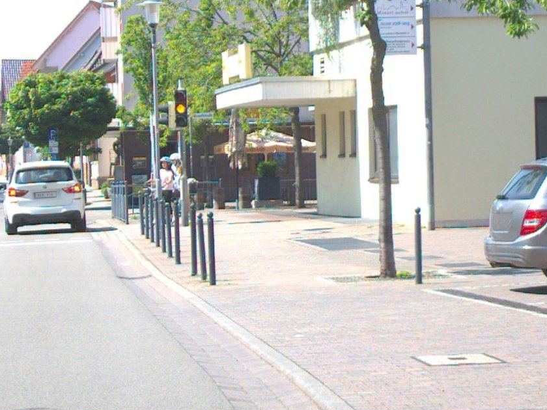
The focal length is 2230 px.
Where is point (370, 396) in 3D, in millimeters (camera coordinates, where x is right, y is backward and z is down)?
(578, -13368, 1137)

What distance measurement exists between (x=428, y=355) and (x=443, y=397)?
282 cm

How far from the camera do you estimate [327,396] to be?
45.7 ft

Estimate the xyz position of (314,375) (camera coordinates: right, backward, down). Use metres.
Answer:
(0.27, -15.02, 1.14)

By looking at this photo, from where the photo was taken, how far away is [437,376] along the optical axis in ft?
47.5

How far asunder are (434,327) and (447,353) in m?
2.92

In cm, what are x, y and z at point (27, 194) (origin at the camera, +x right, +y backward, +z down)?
(-542, -4894, -24)

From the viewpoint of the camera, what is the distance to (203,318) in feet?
70.3

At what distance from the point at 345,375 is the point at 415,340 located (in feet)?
9.10

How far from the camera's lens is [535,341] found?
55.2 ft

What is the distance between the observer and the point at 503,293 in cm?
2282

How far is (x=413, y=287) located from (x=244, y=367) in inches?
341

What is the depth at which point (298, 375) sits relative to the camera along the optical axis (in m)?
15.1

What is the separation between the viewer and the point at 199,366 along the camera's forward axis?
625 inches

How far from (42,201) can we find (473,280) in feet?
81.2

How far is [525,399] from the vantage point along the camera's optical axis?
13.2 meters

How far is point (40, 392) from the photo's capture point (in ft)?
46.3
